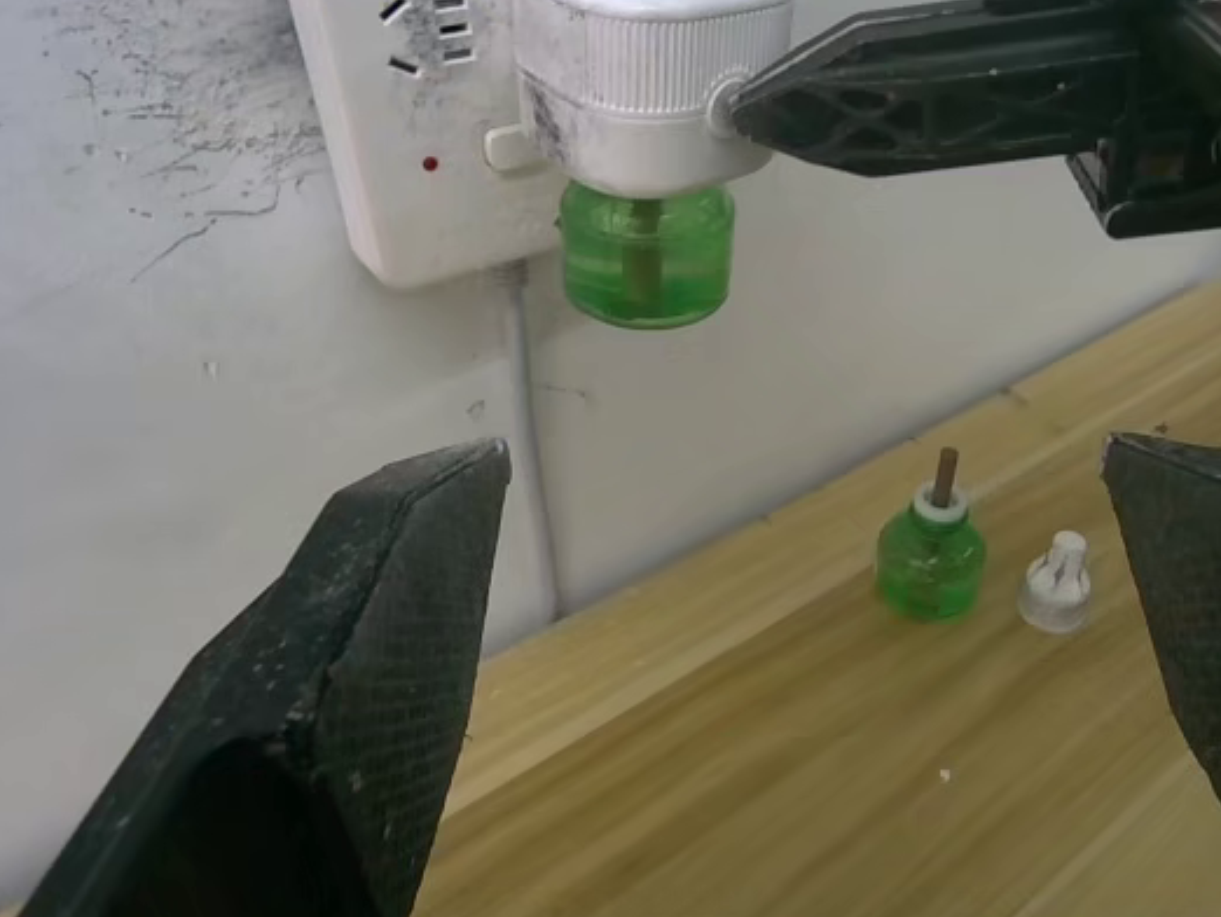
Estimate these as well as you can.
If the heater and the spare bottle near (934, 548) swapped places, would the heater end up closer to the camera than it is now?
=> No.
Which way would a fan aimed from the spare bottle near (934, 548) at the heater push the air, right or left as seen by the camera?
=> Left.
With col = 1 - int(2 * x / width), which index would the spare bottle near (934, 548) get, column 1 or column 0?
=> Column 0.
Is `depth(the spare bottle near (934, 548)) - depth(the heater)` positive or negative?
=> Positive.
